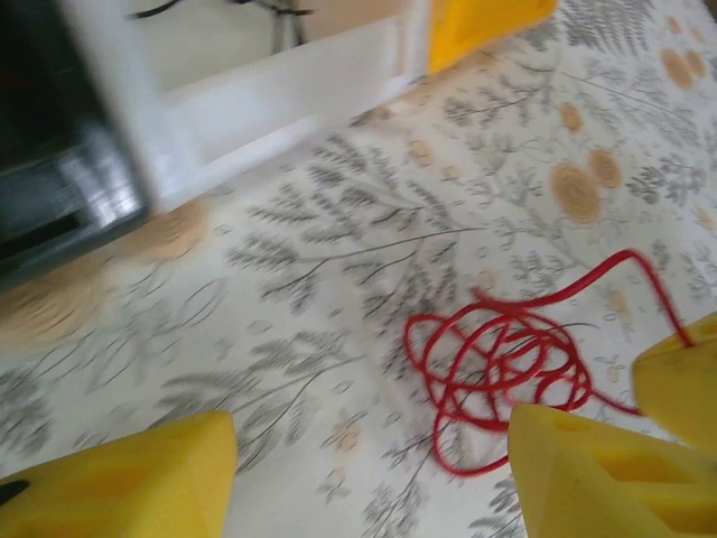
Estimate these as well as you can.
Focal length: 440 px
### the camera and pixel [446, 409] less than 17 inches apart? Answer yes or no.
Yes

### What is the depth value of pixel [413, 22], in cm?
15.9

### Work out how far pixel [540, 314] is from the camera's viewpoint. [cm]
21.2

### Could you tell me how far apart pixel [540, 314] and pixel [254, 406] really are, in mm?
142

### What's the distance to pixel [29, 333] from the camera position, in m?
0.122

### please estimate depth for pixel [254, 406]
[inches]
5.7

